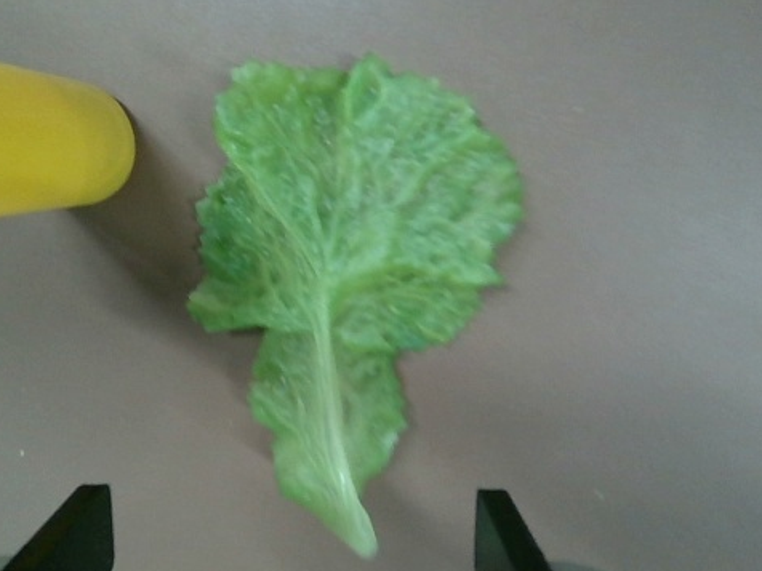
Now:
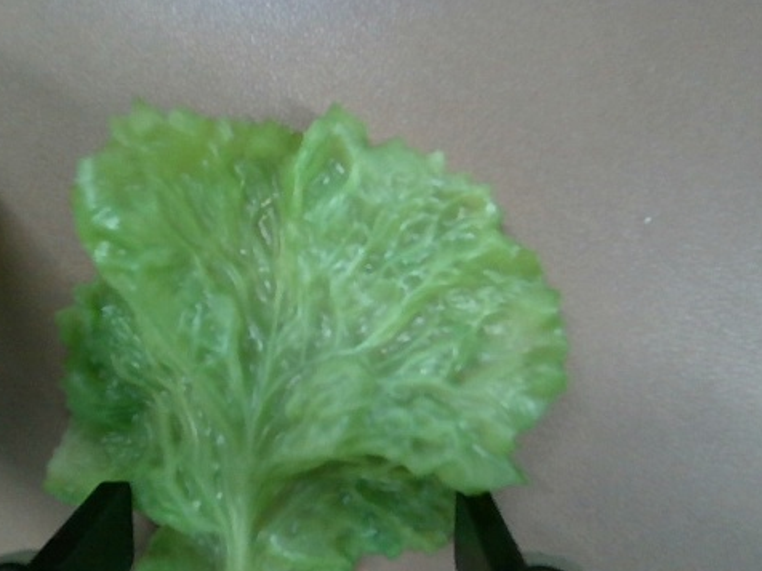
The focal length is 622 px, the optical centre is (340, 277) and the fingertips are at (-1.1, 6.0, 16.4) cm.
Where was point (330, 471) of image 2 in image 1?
[378, 289]
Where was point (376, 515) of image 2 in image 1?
[407, 323]
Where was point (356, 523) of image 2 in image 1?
[394, 328]
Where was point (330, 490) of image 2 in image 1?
[378, 305]
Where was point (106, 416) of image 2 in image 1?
[229, 270]
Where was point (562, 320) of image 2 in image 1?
[519, 177]
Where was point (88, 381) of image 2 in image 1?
[218, 247]
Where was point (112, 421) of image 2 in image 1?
[233, 273]
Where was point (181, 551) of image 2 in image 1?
[286, 345]
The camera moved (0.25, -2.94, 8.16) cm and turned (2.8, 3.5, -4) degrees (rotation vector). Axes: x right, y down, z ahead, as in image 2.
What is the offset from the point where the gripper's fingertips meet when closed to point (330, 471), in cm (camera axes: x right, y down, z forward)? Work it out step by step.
Same point in image 1: (378, 289)
Lens distortion: small
Corrected for the turn = (378, 289) rotated by (-2.8, -3.5, 4) degrees = (338, 321)
Parallax in y = 321 - 471 = -150 px
Pixels from centre = 321 - 277 = 44 px
Depth = (focal length · move down - pixels from centre · move ahead) / parallax = (622 · (-2.94) - 44 · 8.16) / (-150) = (-1828.68 - 359.04) / (-150) = -2187.72 / (-150) = 14.6 cm
Right of the camera = (x - centre x) · depth / focal length = (330 - 340) · 14.6 / 622 = -0.2 cm
Down from the camera = (y - centre y) · depth / focal length = (471 - 277) · 14.6 / 622 = 4.6 cm
From the fingertips = (right, down, depth) - fingertips = (-0.2, 4.6, 14.6) - (-1.1, 6.0, 16.4) = (0.9, -1.4, -1.8) cm
Between the fingers? maybe
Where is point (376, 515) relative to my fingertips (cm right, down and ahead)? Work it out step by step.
Same point in image 1: (407, 323)
Lens distortion: small
Corrected for the turn = (407, 323) rotated by (-2.8, -3.5, 4) degrees = (365, 357)
Parallax in y = 357 - 515 = -158 px
Pixels from centre = 357 - 277 = 80 px
Depth = (focal length · move down - pixels from centre · move ahead) / parallax = (622 · (-2.94) - 80 · 8.16) / (-158) = (-1828.68 - 652.8) / (-158) = -2481.48 / (-158) = 15.7 cm
Right of the camera = (x - centre x) · depth / focal length = (376 - 340) · 15.7 / 622 = 0.9 cm
Down from the camera = (y - centre y) · depth / focal length = (515 - 277) · 15.7 / 622 = 6.0 cm
From the fingertips = (right, down, depth) - fingertips = (0.9, 6.0, 15.7) - (-1.1, 6.0, 16.4) = (2.0, 0.0, -0.7) cm
Between the fingers? maybe
